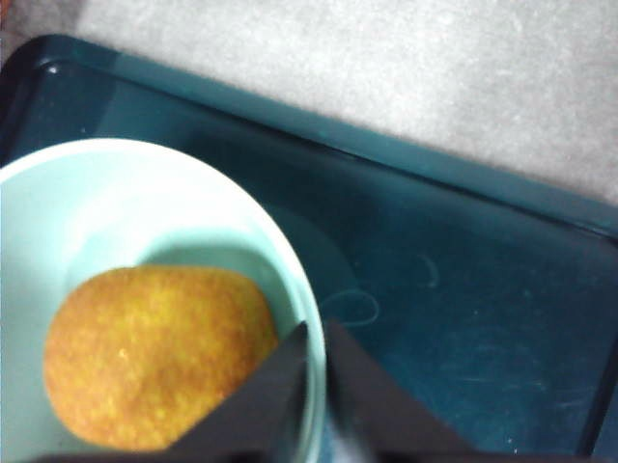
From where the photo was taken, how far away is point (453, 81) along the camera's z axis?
0.157m

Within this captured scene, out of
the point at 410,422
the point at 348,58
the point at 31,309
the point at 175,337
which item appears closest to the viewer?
the point at 410,422

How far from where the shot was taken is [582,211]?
0.140 metres

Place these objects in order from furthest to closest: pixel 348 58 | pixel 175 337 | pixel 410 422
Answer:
pixel 348 58
pixel 175 337
pixel 410 422

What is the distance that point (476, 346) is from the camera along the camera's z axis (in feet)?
0.476

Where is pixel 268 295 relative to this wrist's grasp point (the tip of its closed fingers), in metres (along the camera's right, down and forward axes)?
(-0.016, -0.010, 0.009)

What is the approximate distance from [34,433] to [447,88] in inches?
6.97

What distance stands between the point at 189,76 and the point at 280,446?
0.141m

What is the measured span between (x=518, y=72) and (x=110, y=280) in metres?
0.149

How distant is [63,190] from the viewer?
0.394 ft

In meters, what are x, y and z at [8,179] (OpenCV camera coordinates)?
(-0.076, -0.013, 0.108)

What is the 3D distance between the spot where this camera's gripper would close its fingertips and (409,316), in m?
0.040

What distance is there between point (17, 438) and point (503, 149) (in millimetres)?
181

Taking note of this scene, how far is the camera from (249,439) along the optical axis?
0.227 ft

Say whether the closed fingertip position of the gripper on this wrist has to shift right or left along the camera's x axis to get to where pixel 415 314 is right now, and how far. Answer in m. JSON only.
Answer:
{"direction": "right", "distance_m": 0.033}

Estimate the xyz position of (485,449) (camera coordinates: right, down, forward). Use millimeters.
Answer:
(55, 71, 142)

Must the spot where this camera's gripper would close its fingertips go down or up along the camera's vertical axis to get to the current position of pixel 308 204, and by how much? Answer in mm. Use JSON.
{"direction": "up", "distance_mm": 39}

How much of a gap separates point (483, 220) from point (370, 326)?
5.3cm

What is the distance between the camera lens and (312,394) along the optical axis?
0.321 ft

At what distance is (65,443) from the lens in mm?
136

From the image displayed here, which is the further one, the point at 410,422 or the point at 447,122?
the point at 447,122

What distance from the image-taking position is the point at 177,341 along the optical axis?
0.368 ft

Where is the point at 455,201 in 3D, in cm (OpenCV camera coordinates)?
(4.8, -1.0, 15.0)

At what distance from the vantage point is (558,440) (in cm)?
13.9

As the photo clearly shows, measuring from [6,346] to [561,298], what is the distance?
0.176 meters

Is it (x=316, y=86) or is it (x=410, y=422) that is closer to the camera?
(x=410, y=422)
